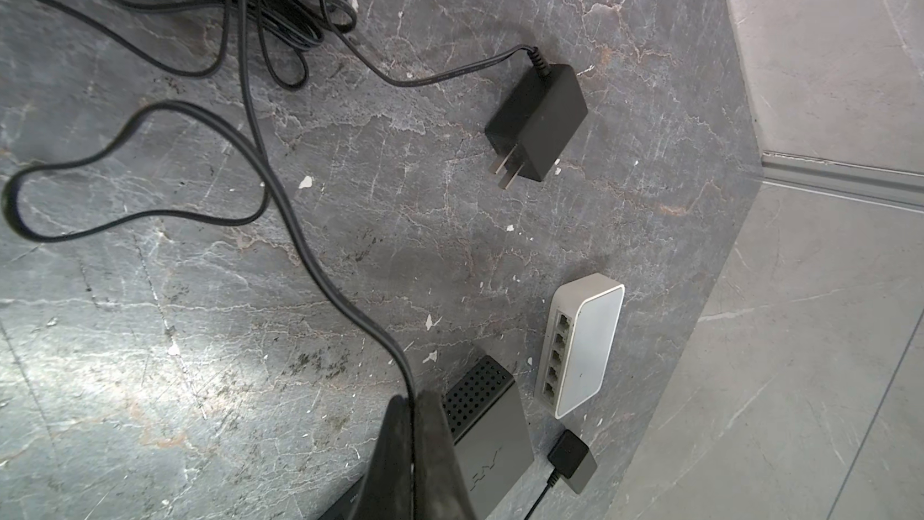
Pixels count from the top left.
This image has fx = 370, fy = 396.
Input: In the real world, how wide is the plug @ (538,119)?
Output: 4.0 cm.
